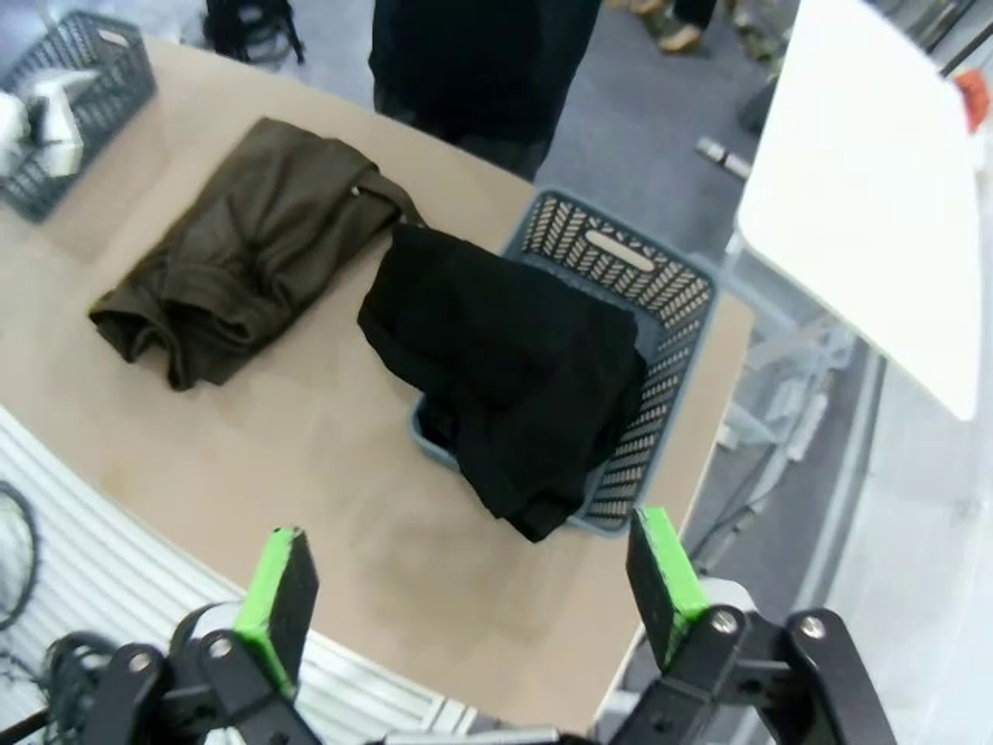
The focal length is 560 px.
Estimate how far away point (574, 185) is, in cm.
178.4
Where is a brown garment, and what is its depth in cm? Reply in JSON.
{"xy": [295, 202], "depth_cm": 56.6}
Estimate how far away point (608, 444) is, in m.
0.598
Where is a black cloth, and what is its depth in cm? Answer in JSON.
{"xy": [529, 368], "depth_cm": 43.8}
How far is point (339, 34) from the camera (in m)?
1.816
